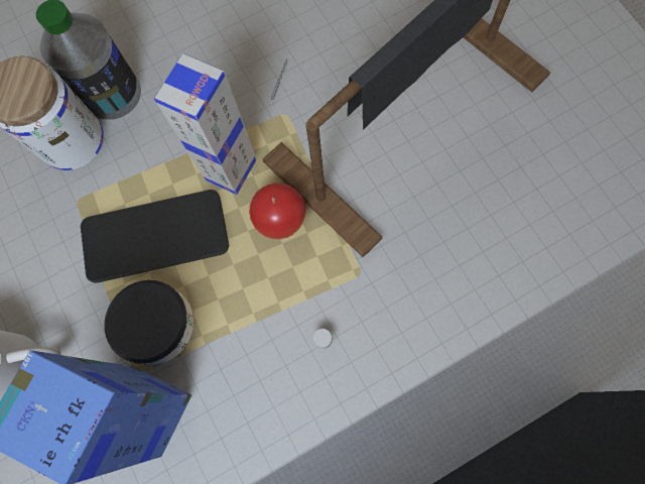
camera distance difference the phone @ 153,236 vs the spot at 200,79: 150 millimeters.
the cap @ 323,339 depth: 576 millimeters.
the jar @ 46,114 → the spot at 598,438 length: 1020 millimeters.
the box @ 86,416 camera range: 384 millimeters.
